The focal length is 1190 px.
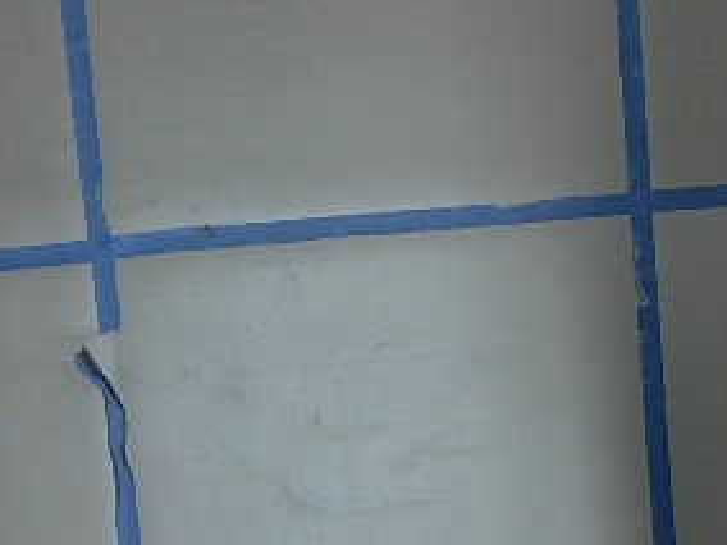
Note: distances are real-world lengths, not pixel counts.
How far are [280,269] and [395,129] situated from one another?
0.08 metres

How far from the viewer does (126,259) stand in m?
0.55

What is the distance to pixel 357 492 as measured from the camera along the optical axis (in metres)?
0.55

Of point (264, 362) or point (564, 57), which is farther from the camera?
point (264, 362)

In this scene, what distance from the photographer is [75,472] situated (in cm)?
56.4

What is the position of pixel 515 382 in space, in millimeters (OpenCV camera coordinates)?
(69, 50, 535)

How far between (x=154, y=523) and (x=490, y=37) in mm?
267

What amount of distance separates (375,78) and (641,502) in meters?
0.23

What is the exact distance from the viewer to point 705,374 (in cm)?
52.4

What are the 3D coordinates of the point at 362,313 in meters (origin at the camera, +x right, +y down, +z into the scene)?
(0.000, 0.018, 0.539)

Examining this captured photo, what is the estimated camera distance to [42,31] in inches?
21.25

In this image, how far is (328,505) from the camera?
55.2cm

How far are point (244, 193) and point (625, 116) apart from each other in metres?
0.17

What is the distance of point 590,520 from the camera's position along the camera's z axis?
0.54m

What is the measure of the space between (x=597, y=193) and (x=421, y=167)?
80 millimetres

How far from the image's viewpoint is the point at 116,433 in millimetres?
559

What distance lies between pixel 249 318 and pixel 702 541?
22.9 centimetres

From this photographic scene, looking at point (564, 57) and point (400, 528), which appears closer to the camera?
point (564, 57)

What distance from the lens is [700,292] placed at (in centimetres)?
52.0

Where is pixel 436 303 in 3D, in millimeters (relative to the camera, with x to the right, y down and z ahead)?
(33, 14, 534)
